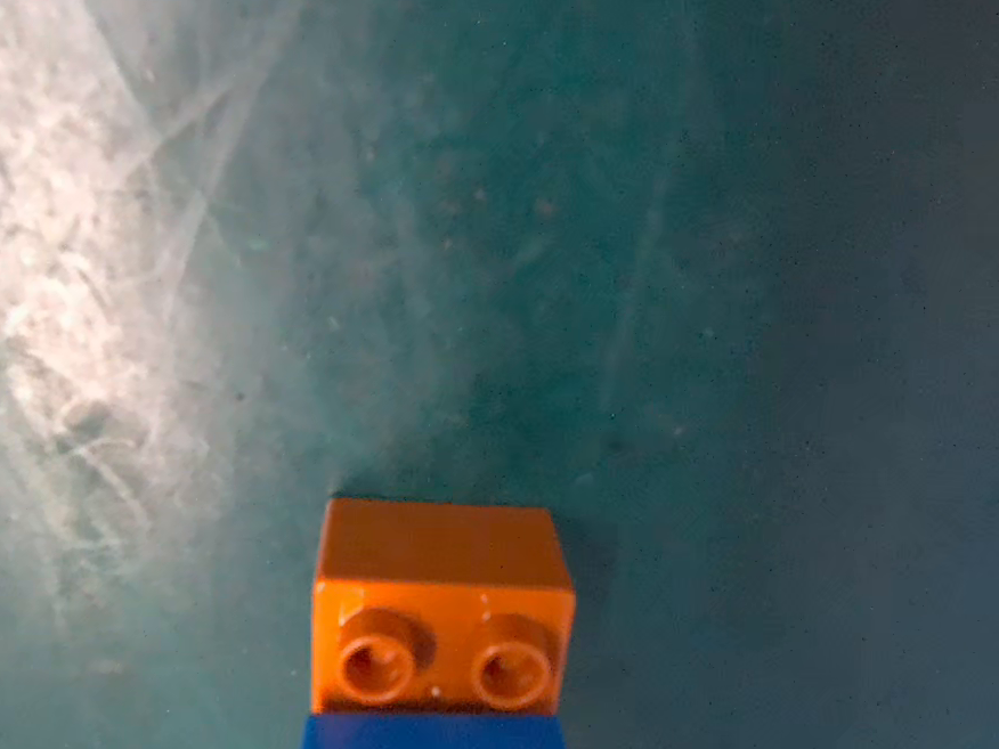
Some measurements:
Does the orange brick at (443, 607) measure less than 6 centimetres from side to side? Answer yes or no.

yes

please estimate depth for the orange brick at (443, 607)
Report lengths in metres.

around 0.092 metres

